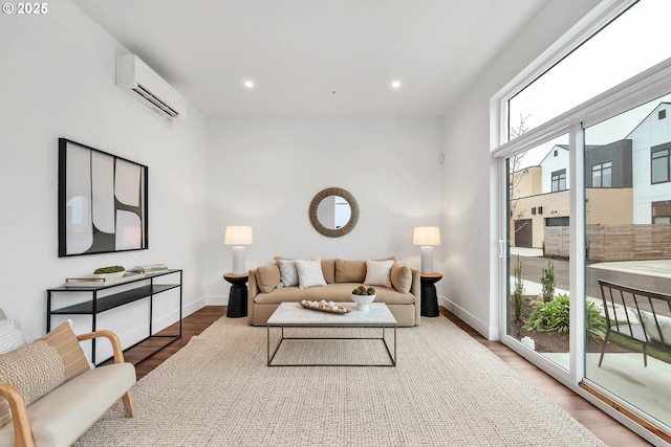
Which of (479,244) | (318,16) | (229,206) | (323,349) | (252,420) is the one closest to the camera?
(252,420)

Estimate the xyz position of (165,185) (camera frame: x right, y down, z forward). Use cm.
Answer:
(-211, -47, 404)

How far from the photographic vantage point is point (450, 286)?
4984 mm

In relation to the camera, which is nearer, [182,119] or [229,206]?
[182,119]

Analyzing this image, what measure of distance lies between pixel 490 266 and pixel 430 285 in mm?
1058

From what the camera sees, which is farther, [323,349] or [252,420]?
[323,349]

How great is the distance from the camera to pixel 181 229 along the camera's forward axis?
444 cm

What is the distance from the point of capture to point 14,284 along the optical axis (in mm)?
2217

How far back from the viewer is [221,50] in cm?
329

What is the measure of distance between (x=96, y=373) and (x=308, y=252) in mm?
3449

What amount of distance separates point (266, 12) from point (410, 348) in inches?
133

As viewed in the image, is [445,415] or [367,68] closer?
[445,415]

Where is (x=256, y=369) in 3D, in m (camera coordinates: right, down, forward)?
(-0.69, 1.27, 2.84)

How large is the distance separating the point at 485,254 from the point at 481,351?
1071 millimetres

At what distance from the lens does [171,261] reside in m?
4.16

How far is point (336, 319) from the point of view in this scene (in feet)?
9.65

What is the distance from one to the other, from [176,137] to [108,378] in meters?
3.26

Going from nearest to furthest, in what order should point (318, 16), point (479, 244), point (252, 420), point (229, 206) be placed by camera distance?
point (252, 420) → point (318, 16) → point (479, 244) → point (229, 206)

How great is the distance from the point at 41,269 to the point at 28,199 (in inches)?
20.5

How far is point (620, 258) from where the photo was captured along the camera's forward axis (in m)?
2.12

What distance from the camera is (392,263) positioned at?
456 centimetres

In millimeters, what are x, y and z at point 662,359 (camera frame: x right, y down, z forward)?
(1866, 779, 1863)

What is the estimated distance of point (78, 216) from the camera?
2.70 meters
